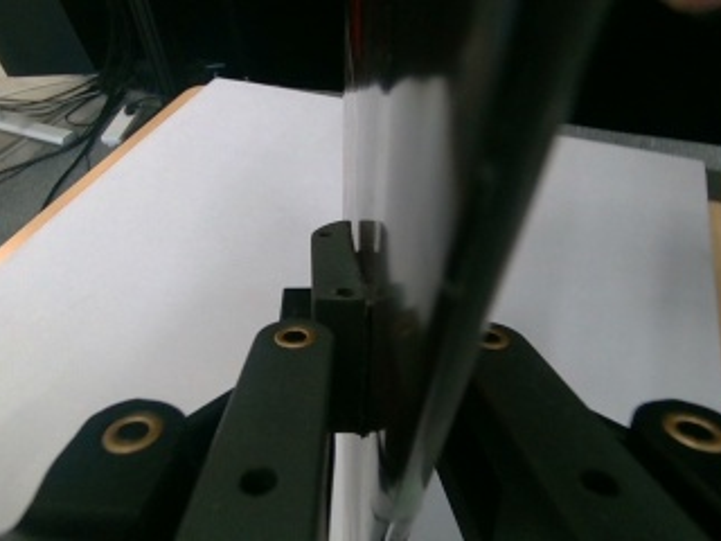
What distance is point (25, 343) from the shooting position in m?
0.324

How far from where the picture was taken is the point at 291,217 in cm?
40.4

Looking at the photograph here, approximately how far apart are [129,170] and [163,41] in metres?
1.356

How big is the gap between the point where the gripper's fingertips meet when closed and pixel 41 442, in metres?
0.273

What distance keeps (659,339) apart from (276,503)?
13.20 inches

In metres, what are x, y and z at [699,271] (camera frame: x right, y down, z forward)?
(0.237, 0.001, 0.355)

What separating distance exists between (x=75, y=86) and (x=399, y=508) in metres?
2.443

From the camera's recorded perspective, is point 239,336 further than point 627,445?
Yes

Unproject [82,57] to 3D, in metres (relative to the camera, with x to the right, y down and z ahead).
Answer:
(-1.014, -0.777, 1.713)

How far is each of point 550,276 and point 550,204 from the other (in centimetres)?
7.8

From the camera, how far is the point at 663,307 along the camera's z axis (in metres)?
0.335

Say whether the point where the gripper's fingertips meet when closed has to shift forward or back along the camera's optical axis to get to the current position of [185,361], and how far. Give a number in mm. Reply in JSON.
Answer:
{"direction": "forward", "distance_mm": 205}

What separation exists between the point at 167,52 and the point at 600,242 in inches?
64.58

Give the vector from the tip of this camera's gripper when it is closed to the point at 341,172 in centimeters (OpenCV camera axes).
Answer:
(-1.6, -8.4, 33.6)

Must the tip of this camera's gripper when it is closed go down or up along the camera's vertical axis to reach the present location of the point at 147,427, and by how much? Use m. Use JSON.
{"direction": "down", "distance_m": 0.025}

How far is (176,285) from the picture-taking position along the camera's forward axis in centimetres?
35.6

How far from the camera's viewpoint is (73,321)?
0.336 metres

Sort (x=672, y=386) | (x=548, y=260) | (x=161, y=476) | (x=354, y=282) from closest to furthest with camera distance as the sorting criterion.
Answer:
(x=161, y=476)
(x=354, y=282)
(x=672, y=386)
(x=548, y=260)

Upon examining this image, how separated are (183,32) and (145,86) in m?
0.388

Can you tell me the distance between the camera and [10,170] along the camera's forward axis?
1608mm

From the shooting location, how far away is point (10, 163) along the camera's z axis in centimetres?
164.6

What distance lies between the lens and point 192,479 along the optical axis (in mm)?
61

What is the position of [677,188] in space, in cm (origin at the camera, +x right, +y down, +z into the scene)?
(25.8, -6.7, 41.4)

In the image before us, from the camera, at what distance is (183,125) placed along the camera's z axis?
0.504 metres

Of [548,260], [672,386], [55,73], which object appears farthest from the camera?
[55,73]

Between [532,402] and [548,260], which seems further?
[548,260]

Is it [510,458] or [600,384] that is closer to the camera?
[510,458]
